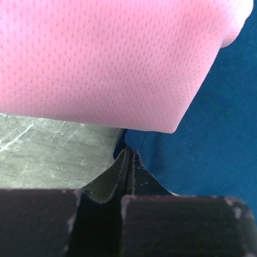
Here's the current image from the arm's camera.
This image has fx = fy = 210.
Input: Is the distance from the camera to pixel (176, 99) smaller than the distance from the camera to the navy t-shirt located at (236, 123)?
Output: Yes
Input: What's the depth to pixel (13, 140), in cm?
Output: 15.6 centimetres
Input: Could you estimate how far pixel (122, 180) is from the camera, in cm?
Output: 9.1 centimetres
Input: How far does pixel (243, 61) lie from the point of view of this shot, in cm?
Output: 16.8 centimetres
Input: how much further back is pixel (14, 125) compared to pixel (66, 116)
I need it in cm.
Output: 9.0 centimetres
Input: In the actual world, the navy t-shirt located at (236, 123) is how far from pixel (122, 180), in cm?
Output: 14.3 centimetres
